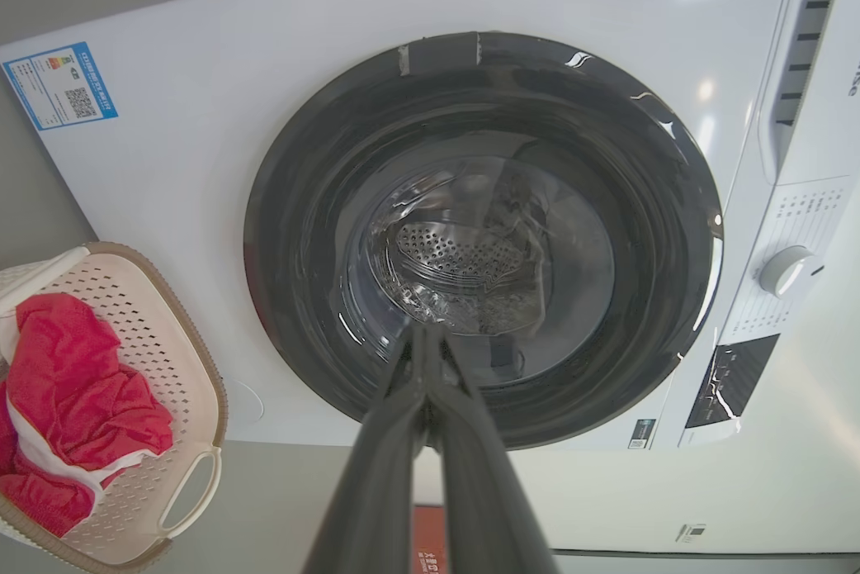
Prompt: Tell me if the blue-bordered label is wider than 200 millimetres.
Response: no

Prompt: How far back from the lens is the washing machine seen at 488,160?
Response: about 430 millimetres

Prompt: How much distance separates the camera from the laundry basket?
Response: about 424 millimetres

